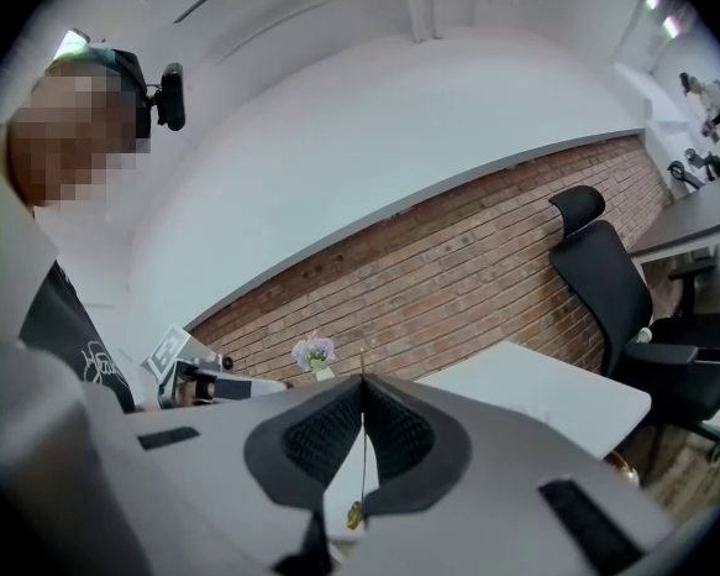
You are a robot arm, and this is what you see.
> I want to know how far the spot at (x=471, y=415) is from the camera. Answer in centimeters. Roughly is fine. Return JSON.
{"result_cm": 6}
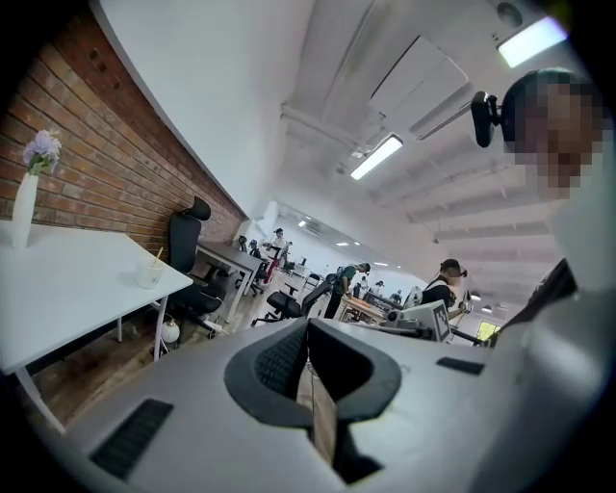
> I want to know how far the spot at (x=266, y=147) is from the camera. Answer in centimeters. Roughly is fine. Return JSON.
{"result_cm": 191}
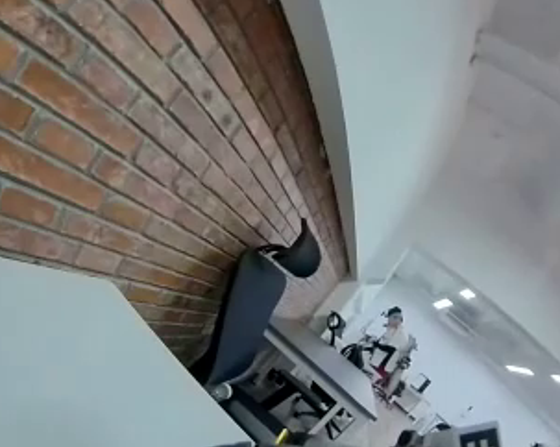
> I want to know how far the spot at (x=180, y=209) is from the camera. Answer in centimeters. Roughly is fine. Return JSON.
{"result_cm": 67}
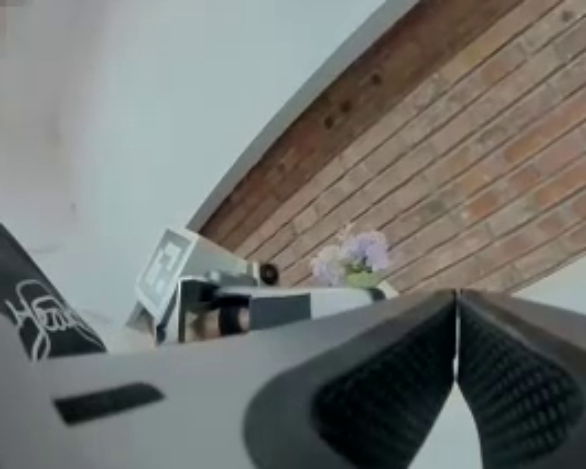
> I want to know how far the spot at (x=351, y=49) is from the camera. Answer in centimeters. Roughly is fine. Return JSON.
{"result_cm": 69}
